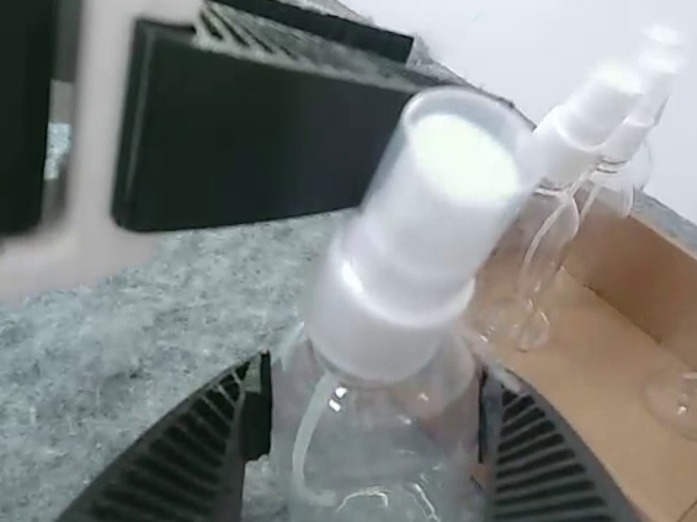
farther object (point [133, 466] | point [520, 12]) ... Point [520, 12].
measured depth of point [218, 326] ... 0.274 m.
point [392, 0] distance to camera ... 0.635 m.
